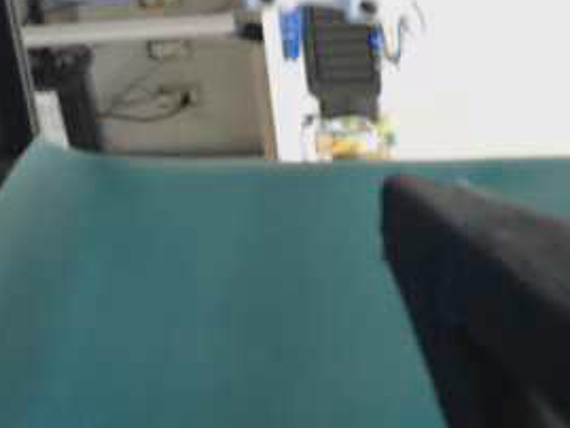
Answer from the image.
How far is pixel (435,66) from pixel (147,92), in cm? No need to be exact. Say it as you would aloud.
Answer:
eighty-two centimetres
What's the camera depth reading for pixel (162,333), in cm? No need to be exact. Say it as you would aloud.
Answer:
eighty centimetres
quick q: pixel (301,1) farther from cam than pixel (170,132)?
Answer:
no
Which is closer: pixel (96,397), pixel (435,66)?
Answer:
pixel (96,397)
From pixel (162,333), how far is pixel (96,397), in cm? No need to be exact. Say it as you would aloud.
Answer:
seven centimetres
